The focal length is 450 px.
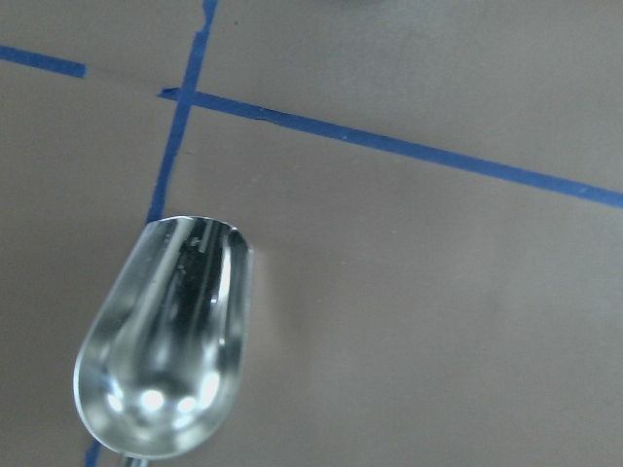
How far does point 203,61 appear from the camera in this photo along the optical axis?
313 millimetres

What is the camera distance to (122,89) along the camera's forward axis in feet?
1.025

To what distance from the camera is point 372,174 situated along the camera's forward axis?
0.314m

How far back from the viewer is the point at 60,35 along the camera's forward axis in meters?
0.312

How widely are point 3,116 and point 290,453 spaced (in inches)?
12.15

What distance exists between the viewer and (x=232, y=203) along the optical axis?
1.027 feet

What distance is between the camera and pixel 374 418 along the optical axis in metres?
0.315

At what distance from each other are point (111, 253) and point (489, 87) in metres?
0.288

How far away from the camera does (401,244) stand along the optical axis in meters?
0.315

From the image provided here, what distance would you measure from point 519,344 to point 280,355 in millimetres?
167

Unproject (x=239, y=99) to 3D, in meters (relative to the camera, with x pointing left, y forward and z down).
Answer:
(0.051, 0.313, -0.092)

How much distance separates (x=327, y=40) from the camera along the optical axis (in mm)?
314

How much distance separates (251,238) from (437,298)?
136 mm

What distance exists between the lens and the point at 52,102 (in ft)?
1.024

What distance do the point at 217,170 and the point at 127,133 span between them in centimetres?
6.8

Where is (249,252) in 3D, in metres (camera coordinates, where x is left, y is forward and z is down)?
(0.044, 0.313, 0.014)

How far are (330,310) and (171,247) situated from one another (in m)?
0.116

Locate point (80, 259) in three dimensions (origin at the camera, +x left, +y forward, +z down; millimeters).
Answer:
(161, 312, 19)
